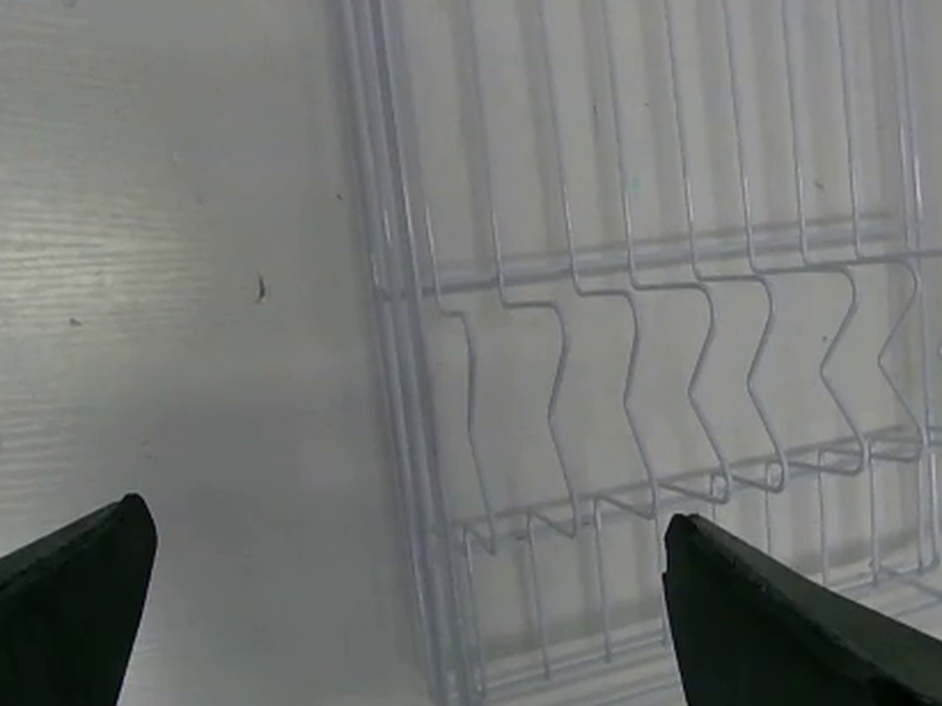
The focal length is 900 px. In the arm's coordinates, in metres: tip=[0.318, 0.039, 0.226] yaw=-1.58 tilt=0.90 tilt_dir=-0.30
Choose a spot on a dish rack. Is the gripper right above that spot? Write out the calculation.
Dish rack: pixel (736, 154)
Where the gripper would land: (243, 449)
Offset right in the image: about 0.226 m
Offset up in the image: about 0.137 m
Image right, in the arm's axes = (cos(yaw), sin(yaw)) = (cos(-1.58), sin(-1.58)) = (-0.009, -1.000)
Image up, in the arm's axes = (-sin(yaw), cos(yaw)) = (1.000, -0.009)
Move = offset right * image right + offset up * image up = 0.226 * (-0.009, -1.000) + 0.137 * (1.000, -0.009) = (0.135, -0.227) m
New position = tip + move = (0.318, 0.039) + (0.135, -0.227) = (0.453, -0.188) m
Length of the move = sqrt(0.135^2 + (-0.227)^2) = 0.264 m
Lined up (within 0.02 m)? 0.264 >= 0.02, so no
